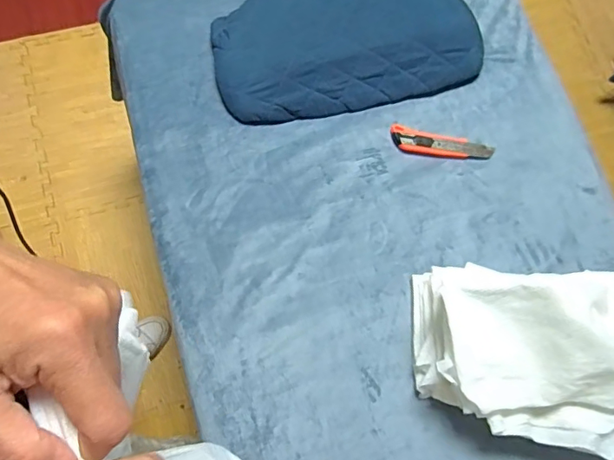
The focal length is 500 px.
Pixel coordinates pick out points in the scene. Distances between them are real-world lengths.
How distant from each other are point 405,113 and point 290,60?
0.660ft

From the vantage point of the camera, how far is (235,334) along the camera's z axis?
68.9 centimetres

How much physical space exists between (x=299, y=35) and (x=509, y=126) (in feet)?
1.19

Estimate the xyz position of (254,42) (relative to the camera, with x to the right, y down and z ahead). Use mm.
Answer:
(-86, -292, 766)

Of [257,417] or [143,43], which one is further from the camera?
[143,43]

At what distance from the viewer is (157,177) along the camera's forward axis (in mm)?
744

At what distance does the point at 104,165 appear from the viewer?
4.458 feet

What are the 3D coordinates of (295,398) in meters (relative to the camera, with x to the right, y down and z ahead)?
(-0.020, 0.231, 0.680)

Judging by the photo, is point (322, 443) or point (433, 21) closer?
point (322, 443)

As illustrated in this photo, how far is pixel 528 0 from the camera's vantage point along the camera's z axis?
1.61m

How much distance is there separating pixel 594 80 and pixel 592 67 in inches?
1.91

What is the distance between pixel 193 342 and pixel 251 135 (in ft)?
1.07

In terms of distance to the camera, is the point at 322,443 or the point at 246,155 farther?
the point at 246,155

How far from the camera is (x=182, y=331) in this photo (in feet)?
2.30

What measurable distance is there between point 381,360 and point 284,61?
1.530 ft

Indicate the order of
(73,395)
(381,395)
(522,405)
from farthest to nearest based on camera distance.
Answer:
(381,395) → (522,405) → (73,395)

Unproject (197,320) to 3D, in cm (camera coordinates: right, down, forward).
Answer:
(-16.1, 13.0, 69.6)

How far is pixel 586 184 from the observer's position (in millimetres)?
813

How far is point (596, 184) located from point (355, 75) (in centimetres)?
41.1

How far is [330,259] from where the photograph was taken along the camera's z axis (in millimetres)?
738

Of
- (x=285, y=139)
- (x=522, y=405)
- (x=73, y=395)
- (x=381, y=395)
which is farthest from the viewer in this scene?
(x=285, y=139)

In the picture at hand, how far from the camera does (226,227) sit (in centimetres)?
72.8

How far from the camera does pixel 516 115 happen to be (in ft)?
2.73
